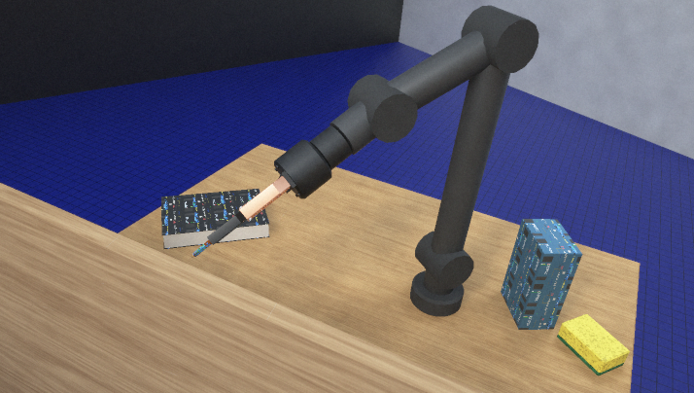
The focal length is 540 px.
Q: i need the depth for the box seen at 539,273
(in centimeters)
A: Close to 83.6 centimeters.
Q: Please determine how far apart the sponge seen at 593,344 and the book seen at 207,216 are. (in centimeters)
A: Close to 72.4 centimeters.
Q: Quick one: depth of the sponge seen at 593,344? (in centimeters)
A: Its depth is about 83.7 centimeters.
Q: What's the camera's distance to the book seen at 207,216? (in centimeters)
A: 106.1 centimeters, roughly.
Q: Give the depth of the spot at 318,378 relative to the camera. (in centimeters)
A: I'd say 40.8 centimeters.
